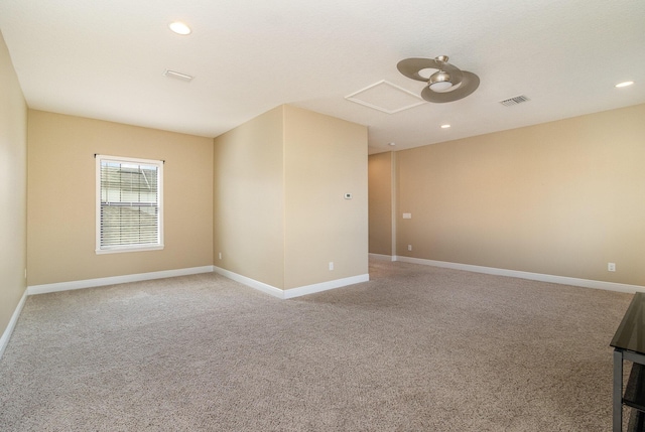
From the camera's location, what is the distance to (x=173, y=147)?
5.54 m

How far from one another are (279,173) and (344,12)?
228cm

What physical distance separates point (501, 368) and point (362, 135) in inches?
152

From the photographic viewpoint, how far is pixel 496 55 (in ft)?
9.23

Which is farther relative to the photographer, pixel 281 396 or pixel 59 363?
pixel 59 363

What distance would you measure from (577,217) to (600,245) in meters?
0.50

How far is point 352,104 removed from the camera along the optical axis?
4.05 metres

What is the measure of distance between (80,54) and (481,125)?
218 inches

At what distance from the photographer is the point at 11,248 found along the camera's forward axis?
10.2 feet

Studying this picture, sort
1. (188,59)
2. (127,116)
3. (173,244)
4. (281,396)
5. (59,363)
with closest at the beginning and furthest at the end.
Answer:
(281,396) → (59,363) → (188,59) → (127,116) → (173,244)

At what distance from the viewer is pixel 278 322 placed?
10.5 ft

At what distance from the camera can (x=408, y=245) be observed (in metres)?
7.02

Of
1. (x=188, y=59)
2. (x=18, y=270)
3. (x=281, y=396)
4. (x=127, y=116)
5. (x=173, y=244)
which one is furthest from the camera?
(x=173, y=244)

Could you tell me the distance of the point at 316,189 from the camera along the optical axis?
444 centimetres

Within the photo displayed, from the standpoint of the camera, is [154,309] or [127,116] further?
[127,116]

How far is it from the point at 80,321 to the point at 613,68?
624 centimetres

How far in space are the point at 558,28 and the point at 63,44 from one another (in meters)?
4.18

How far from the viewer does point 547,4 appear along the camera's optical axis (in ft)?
6.94

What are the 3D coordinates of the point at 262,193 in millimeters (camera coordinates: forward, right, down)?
(4516, -913, -338)

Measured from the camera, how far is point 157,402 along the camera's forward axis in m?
1.85

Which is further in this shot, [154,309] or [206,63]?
[154,309]

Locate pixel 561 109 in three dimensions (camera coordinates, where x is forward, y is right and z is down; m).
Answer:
(4.29, 3.46, -1.54)

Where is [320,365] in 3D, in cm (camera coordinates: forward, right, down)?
(230, -1, 116)
